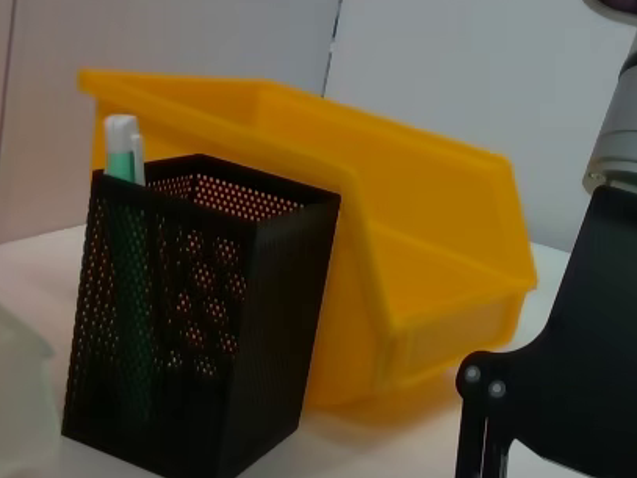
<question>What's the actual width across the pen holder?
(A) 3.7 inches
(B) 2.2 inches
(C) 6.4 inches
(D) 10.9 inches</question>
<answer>(A) 3.7 inches</answer>
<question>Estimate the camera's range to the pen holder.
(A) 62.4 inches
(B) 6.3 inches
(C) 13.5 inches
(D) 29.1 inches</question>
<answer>(C) 13.5 inches</answer>
